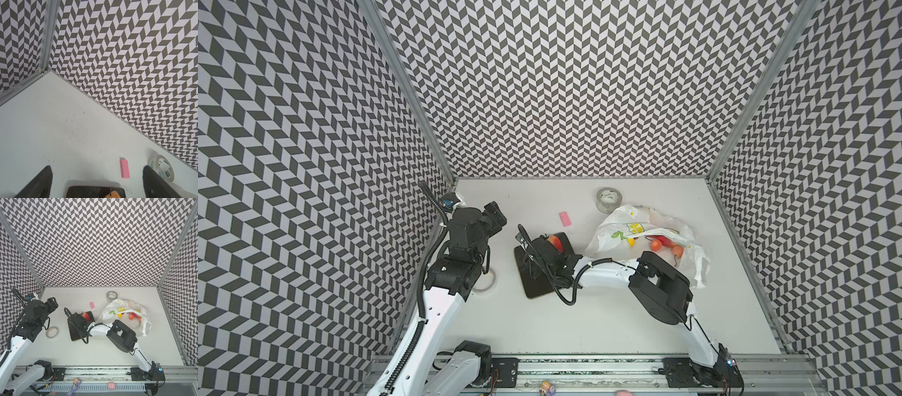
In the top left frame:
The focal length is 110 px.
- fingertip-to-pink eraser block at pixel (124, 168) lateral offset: Right: 0.122 meters
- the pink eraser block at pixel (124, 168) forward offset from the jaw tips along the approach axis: 0.225 meters
